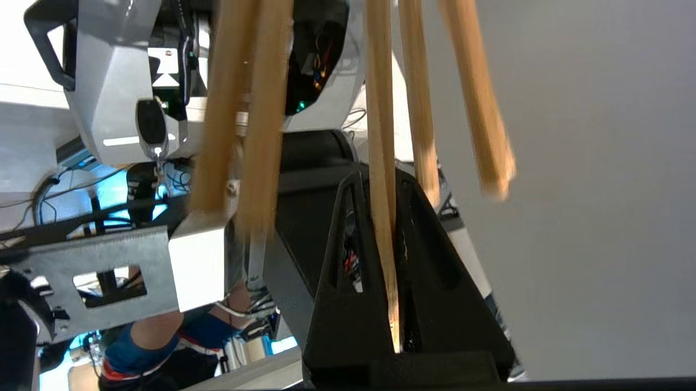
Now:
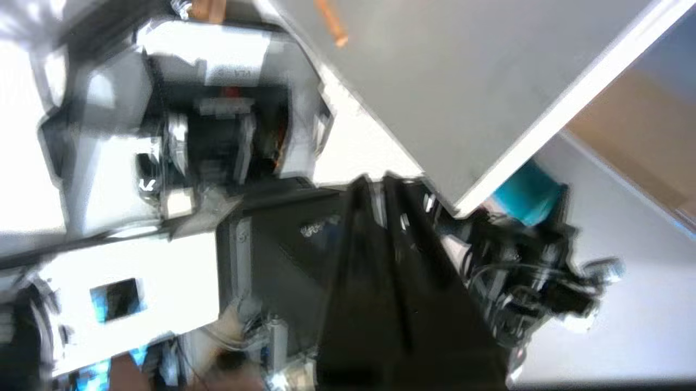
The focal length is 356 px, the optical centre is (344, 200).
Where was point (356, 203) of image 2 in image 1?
on the gripper
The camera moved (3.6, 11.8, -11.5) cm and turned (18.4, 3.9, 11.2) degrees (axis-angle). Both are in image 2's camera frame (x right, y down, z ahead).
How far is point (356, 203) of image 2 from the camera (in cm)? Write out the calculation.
In image 1: it moves with the camera, so can't triangulate
Depth ≈ 11.2 cm
